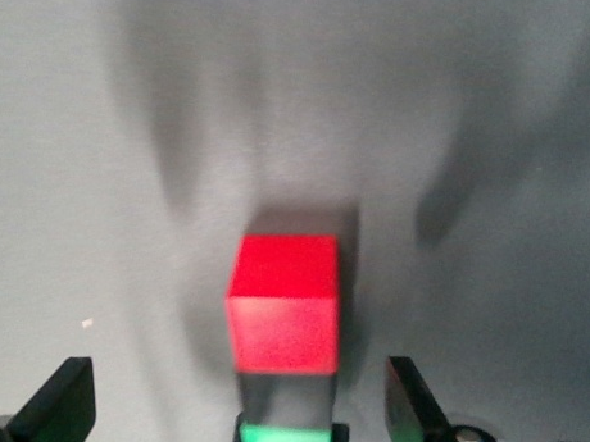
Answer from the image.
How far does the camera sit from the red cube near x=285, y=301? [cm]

14.7

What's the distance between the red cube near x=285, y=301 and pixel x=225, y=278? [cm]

5.5

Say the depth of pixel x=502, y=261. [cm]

18.5

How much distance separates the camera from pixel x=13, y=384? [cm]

24.1

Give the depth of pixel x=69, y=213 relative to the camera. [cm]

18.5

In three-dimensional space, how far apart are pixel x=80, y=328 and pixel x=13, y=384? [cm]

6.1

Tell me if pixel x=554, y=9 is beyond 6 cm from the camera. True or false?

true

